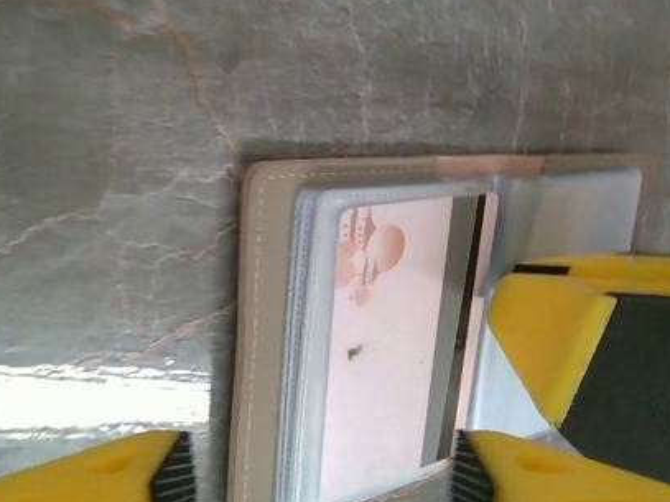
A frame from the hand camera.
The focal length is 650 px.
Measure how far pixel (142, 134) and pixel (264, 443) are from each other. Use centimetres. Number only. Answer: 8.5
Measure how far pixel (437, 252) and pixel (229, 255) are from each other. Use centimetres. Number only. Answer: 5.7
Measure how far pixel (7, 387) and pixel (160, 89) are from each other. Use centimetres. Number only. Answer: 7.2
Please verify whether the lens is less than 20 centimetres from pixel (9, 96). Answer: yes
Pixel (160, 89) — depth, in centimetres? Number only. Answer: 13.5
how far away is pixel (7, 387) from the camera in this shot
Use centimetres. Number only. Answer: 13.7
